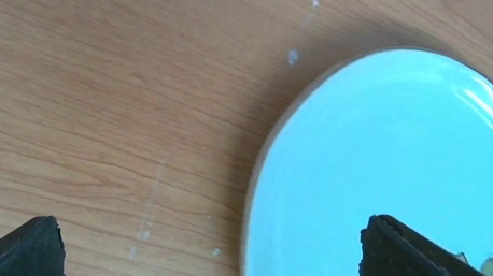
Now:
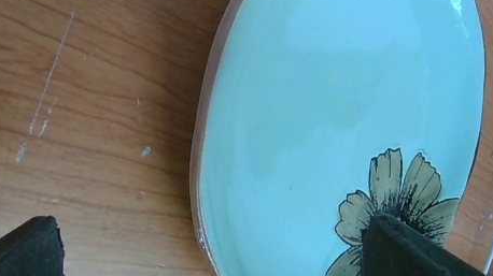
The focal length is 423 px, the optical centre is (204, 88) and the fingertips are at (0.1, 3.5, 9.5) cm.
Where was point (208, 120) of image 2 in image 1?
[250, 227]
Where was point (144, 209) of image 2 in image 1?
out of view
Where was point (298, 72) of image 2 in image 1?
[336, 188]
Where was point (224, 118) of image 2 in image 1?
[264, 228]
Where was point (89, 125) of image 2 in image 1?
[175, 233]
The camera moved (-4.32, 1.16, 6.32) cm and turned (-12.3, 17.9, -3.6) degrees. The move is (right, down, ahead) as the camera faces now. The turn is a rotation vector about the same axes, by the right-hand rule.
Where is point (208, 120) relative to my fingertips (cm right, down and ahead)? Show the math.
In image 1: (250, 227)
Lens distortion: small
Corrected for the turn = (250, 227) rotated by (12.3, -17.9, 3.6) degrees = (111, 131)
Disparity in x = 111 - 208 = -97 px
Pixels from centre = 111 - 204 = -93 px
Depth = (focal length * move right - pixels from centre * move ahead) / disparity = (423 * (-4.32) - (-93) * 6.32) / (-97) = (-1827.36 - (-587.76)) / (-97) = -1239.6 / (-97) = 12.8 cm
Right of the camera = (x - centre x) * depth / focal length = (208 - 204) * 12.8 / 423 = 0.1 cm
Down from the camera = (y - centre y) * depth / focal length = (120 - 88) * 12.8 / 423 = 1.0 cm
From the fingertips = (right, down, depth) - fingertips = (0.1, 1.0, 12.8) - (0.1, 3.5, 9.5) = (0.0, -2.5, 3.3) cm
Between the fingers? no
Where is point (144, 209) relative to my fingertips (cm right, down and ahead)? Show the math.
In image 1: out of view, so can't triangulate
Depth ≈ 14.6 cm
Right of the camera = (x - centre x) * depth / focal length = (144 - 204) * 14.6 / 423 = -2.1 cm
Down from the camera = (y - centre y) * depth / focal length = (209 - 88) * 14.6 / 423 = 4.2 cm
From the fingertips = (right, down, depth) - fingertips = (-2.1, 4.2, 14.6) - (0.1, 3.5, 9.5) = (-2.2, 0.7, 5.1) cm
Between the fingers? no
